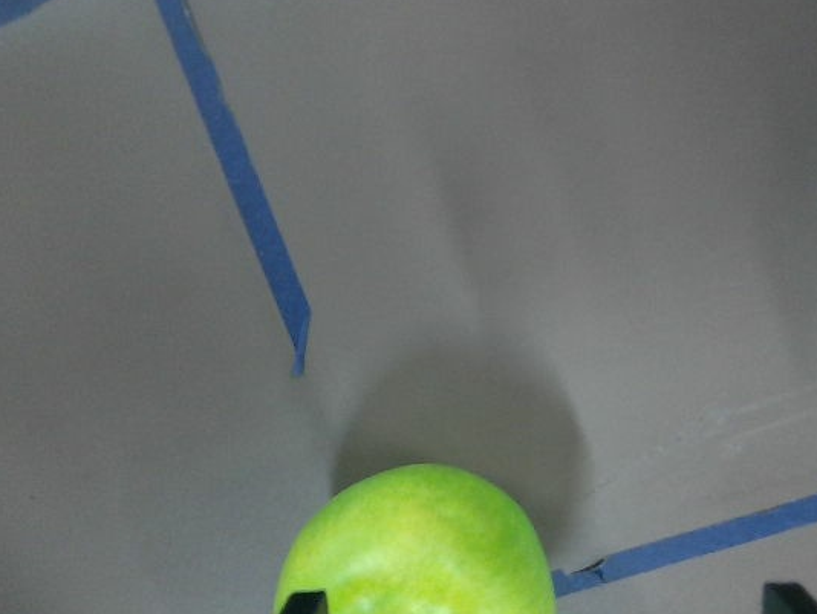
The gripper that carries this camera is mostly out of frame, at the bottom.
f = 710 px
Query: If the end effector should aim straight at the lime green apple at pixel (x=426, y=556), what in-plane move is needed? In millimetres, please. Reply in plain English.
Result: Translate 28 mm left and 1 mm up.
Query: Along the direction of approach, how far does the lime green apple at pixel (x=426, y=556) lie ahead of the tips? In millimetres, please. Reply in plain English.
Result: 24 mm forward.
